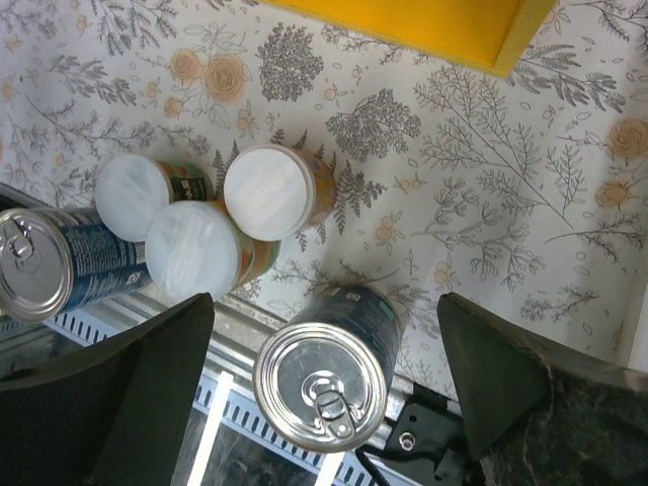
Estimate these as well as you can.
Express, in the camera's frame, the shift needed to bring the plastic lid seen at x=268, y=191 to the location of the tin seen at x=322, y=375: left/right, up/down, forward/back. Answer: 4 centimetres right, 12 centimetres down and 3 centimetres back
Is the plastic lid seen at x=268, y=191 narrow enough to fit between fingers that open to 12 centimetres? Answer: yes
